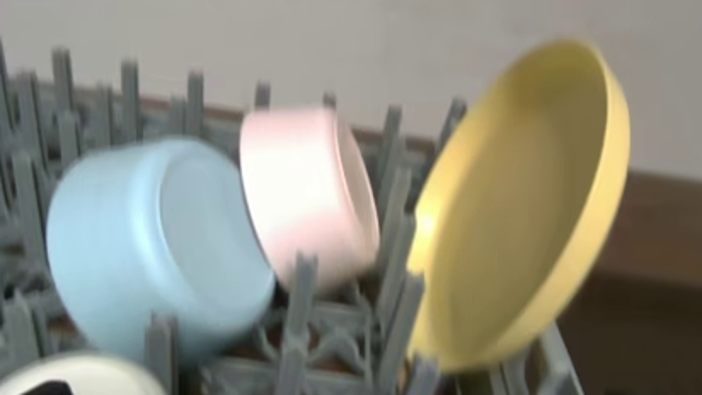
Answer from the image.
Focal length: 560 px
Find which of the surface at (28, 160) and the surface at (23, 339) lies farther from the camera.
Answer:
surface at (28, 160)
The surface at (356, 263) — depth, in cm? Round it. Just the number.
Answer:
31
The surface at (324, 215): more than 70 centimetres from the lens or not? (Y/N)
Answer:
N
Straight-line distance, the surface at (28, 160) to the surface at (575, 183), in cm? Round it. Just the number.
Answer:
28
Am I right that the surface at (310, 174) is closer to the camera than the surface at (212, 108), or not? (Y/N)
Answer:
Y
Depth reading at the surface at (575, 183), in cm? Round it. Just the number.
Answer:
25
